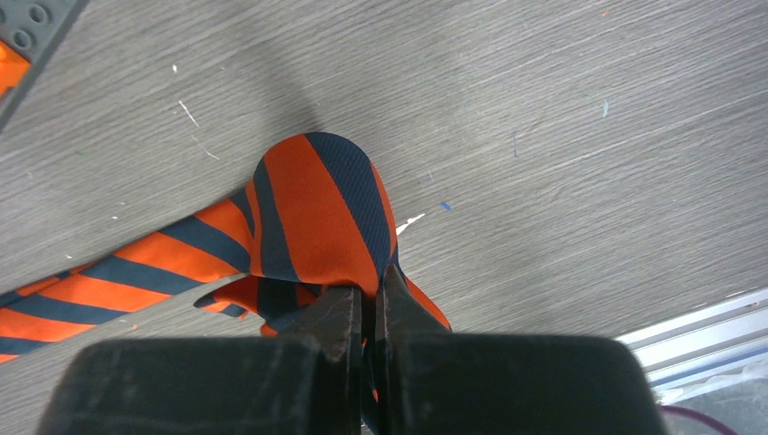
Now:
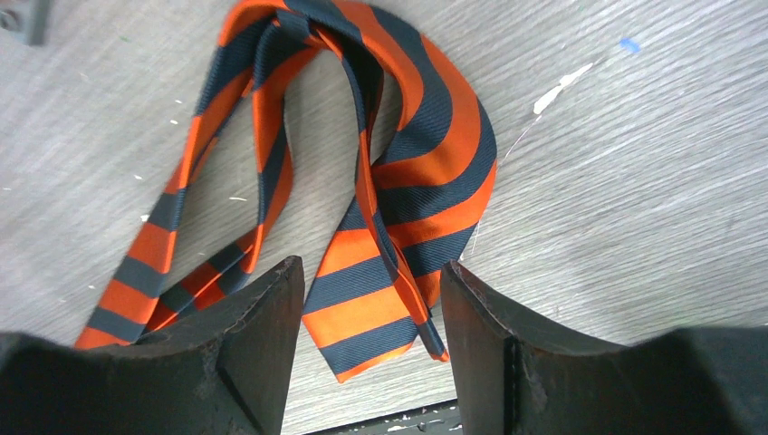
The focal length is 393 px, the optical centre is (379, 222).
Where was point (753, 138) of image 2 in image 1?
[509, 261]
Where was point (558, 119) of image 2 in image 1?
[406, 242]
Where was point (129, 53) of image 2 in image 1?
[81, 162]
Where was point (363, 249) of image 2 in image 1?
hidden
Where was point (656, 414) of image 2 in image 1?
on the gripper
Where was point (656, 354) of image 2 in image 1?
on the gripper
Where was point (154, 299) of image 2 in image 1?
hidden
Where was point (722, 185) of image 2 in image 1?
[496, 285]
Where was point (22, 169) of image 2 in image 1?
out of view
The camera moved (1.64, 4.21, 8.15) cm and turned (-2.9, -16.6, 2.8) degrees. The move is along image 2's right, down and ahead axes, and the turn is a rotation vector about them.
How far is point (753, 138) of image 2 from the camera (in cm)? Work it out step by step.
Match in image 1: (509, 261)
Lens distortion: small
With the camera's turn undone = (509, 261) rotated by (2.9, 16.6, -2.8) degrees = (654, 235)
Parallax in x = 654 - 753 = -99 px
Pixels from centre = 654 - 379 = 275 px
Depth = (focal length * move right - pixels from centre * move ahead) / parallax = (393 * 1.64 - 275 * 8.15) / (-99) = (644.52 - 2241.25) / (-99) = -1596.73 / (-99) = 16.1 cm
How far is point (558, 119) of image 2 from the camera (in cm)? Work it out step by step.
Match in image 1: (406, 242)
Lens distortion: small
With the camera's turn undone = (406, 242) rotated by (2.9, 16.6, -2.8) degrees = (527, 218)
Parallax in y = 218 - 119 = 99 px
Pixels from centre = 218 - 222 = -4 px
Depth = (focal length * move down - pixels from centre * move ahead) / parallax = (393 * 4.21 - (-4) * 8.15) / 99 = (1654.53 - (-32.6)) / 99 = 1687.13 / 99 = 17.0 cm
